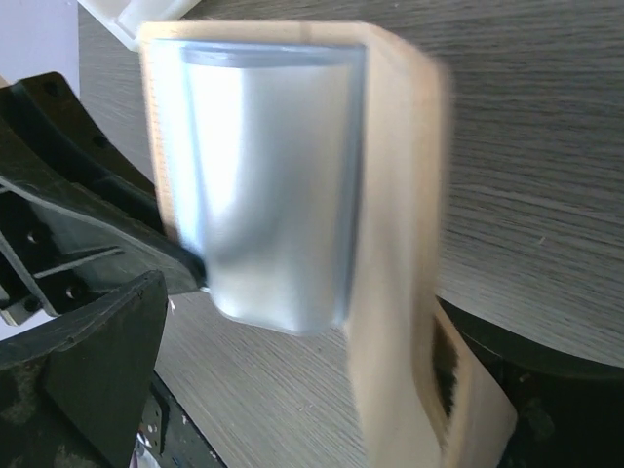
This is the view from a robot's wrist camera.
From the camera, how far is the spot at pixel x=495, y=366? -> Roughly 7.6 centimeters from the viewpoint.
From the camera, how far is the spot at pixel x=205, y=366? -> Roughly 36.7 centimeters from the viewpoint.
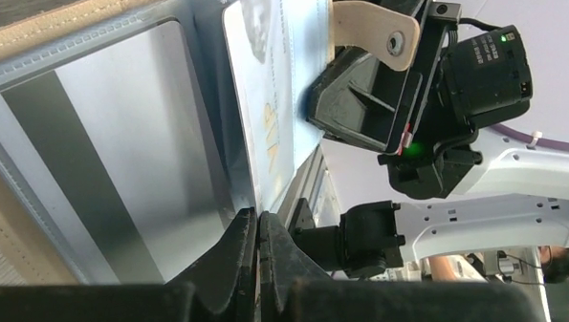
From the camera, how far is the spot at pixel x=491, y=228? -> Roughly 47.8 centimeters from the viewpoint.
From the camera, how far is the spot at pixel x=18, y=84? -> Roughly 8.3 centimeters from the viewpoint.
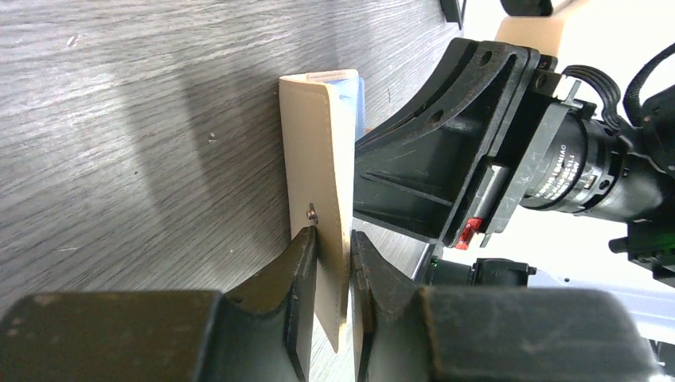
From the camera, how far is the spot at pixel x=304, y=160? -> Roughly 14.9 centimeters from the viewpoint.
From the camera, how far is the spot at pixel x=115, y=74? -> Roughly 10.2 centimeters from the viewpoint.
